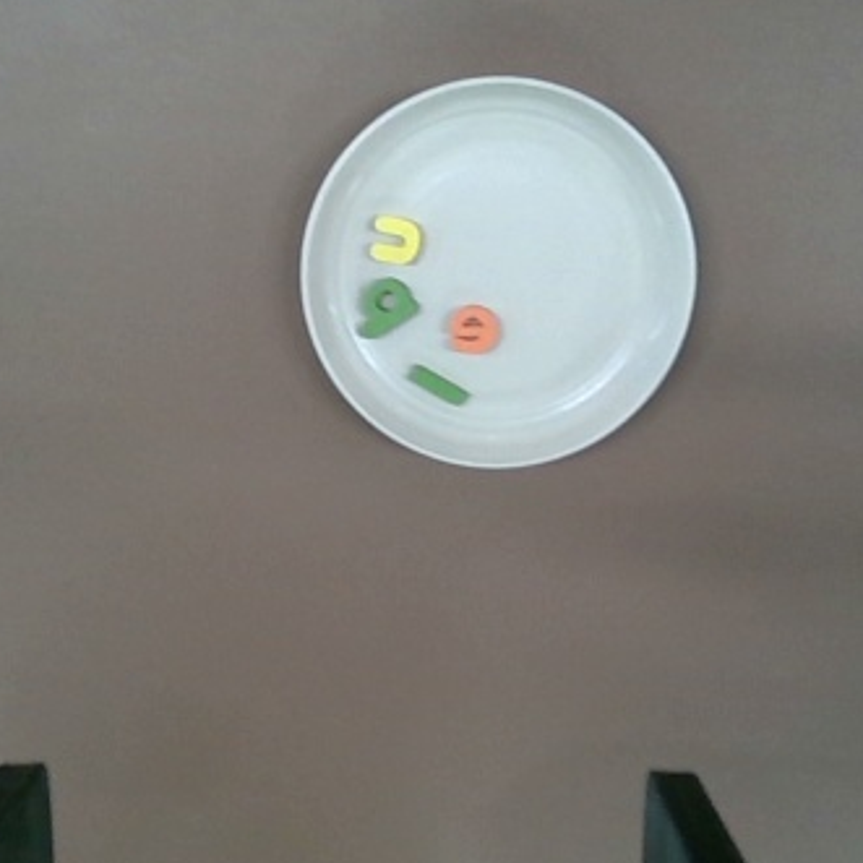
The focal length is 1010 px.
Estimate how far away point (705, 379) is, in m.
0.541
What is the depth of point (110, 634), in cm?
61.2
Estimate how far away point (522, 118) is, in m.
0.502
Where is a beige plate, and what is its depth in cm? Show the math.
Pixel: (587, 217)
Edges: (301, 272), (697, 272)
Size in pixels = 697 - 301 = 396 px
Real size ~ 20.0 cm
Distance = focal length * real size / size in pixels = 1010 * 20.0 / 396 = 51.0 cm
